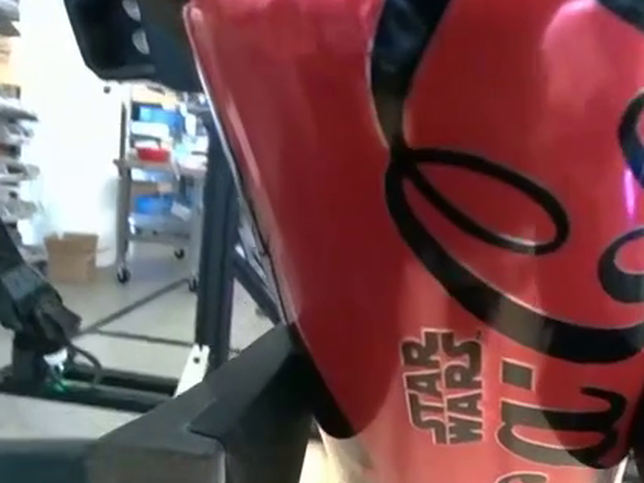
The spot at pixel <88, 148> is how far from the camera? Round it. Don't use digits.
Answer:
Four hundred two centimetres
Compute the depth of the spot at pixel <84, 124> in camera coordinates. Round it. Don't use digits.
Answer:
Three hundred ninety-seven centimetres
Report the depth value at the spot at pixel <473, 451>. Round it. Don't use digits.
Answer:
Eight centimetres
